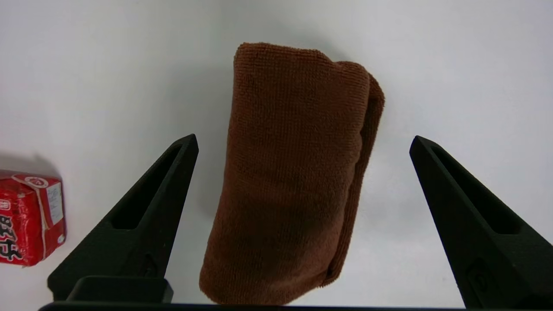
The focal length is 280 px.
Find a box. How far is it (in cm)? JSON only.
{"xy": [31, 197], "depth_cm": 16.4}
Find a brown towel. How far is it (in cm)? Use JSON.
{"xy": [308, 99], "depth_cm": 11.4}
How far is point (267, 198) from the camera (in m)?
0.123
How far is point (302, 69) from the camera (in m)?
0.112
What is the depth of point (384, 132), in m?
0.177
